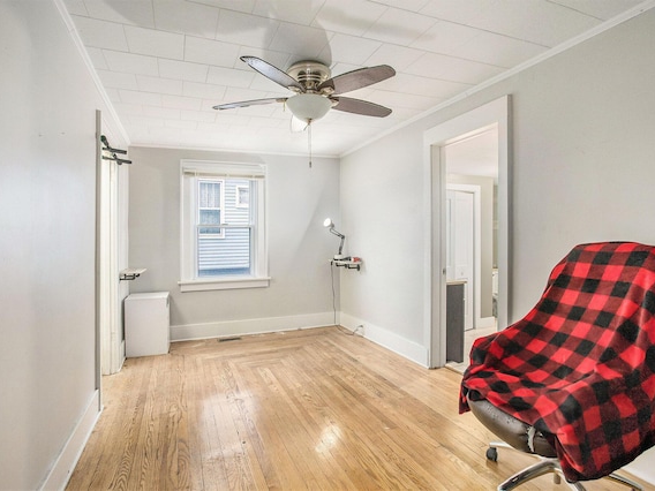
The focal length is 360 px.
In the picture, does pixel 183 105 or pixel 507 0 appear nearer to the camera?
pixel 507 0

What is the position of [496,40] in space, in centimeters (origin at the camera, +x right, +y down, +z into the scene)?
(96, -116, 208)

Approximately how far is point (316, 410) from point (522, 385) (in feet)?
4.66

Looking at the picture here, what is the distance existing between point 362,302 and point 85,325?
9.86 feet

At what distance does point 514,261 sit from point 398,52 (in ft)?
5.06

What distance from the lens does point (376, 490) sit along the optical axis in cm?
175

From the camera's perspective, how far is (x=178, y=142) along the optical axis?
419 centimetres

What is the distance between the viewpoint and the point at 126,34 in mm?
1963

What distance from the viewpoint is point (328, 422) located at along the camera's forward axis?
2406 millimetres

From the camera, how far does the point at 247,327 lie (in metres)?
4.66

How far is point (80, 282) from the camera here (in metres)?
2.14

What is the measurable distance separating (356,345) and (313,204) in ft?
6.40

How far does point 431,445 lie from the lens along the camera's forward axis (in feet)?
7.01

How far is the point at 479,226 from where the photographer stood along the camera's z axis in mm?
5339

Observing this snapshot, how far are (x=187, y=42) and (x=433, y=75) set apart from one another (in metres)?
1.59

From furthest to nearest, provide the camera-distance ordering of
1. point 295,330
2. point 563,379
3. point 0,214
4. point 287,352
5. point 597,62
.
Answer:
point 295,330
point 287,352
point 597,62
point 563,379
point 0,214

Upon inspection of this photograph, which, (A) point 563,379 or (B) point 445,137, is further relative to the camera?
(B) point 445,137

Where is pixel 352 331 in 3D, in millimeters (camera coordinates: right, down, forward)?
(318, 1111, 4701)

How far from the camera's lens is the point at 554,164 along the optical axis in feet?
7.30

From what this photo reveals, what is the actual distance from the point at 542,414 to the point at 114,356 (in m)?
3.40

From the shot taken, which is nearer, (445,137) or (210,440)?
(210,440)

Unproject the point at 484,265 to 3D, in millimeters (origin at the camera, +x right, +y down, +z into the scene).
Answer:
(2341, 303, 5438)

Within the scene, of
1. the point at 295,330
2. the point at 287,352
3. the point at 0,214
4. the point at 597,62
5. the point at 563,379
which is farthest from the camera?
the point at 295,330
